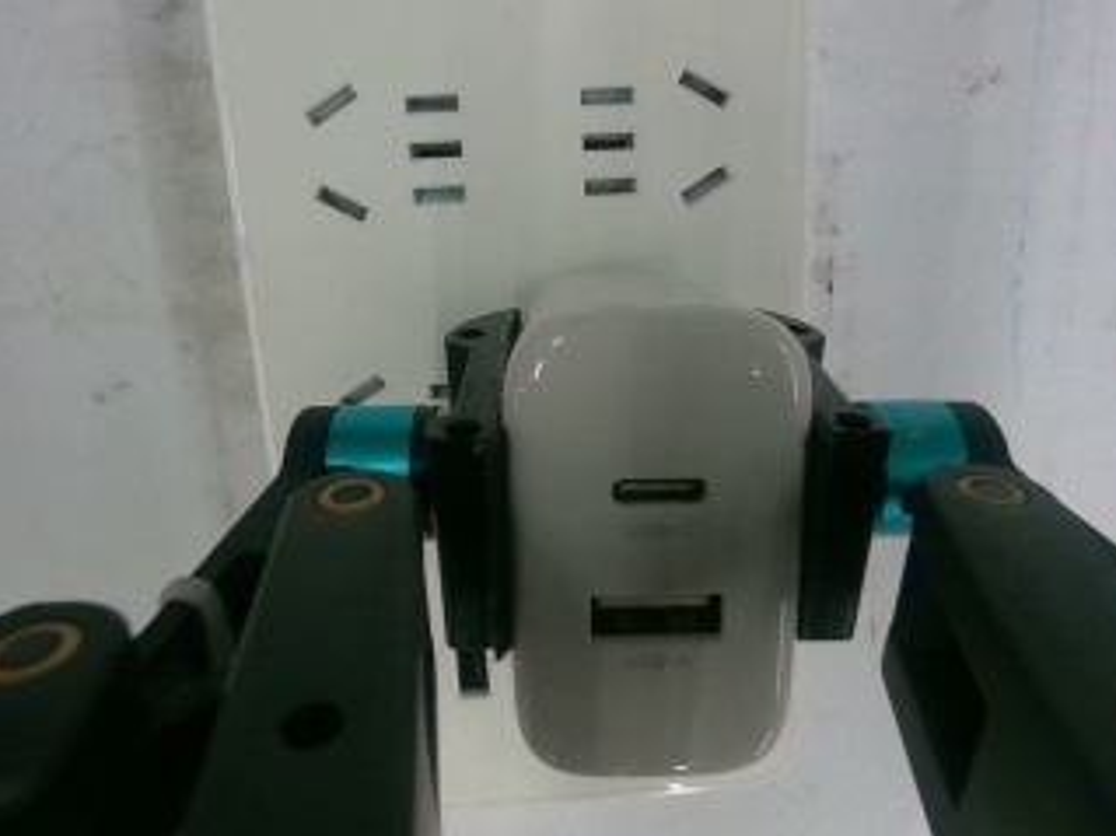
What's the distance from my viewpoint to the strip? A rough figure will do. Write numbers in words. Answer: Eleven centimetres.
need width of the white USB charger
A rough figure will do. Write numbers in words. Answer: Three centimetres.
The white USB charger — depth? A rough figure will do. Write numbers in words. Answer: Nine centimetres.
